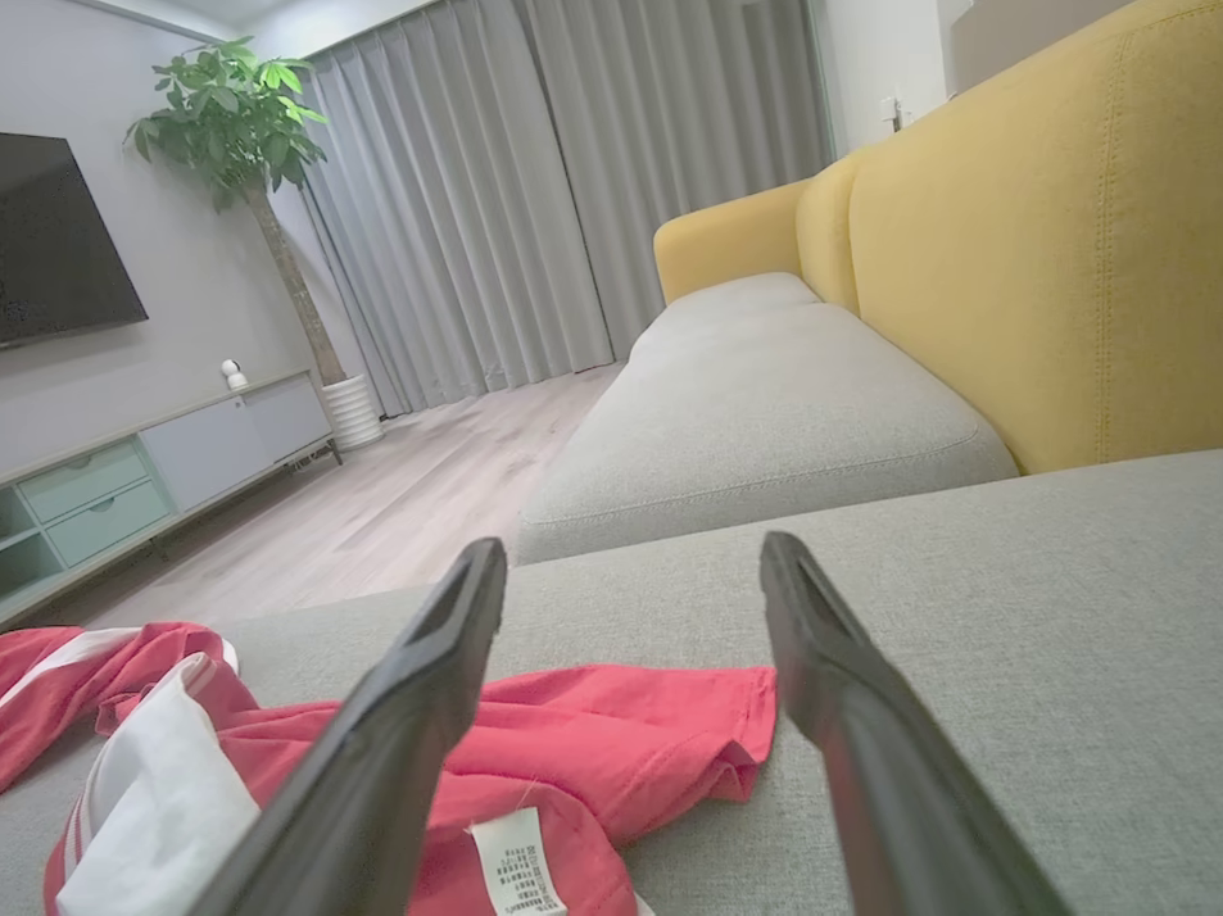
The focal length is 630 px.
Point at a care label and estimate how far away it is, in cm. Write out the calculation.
Position in the image: (517, 865)
Endpoints: (485, 880), (545, 861)
Apparent size = √((545 - 485)² + (880 - 861)²) = 63 px
True size ≈ 2.1 cm
Depth = focal length × true size / apparent size = 630 × 2.1 / 63 = 21.0 cm
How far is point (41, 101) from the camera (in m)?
2.336
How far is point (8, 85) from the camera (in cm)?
221.8
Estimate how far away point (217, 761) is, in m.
0.209
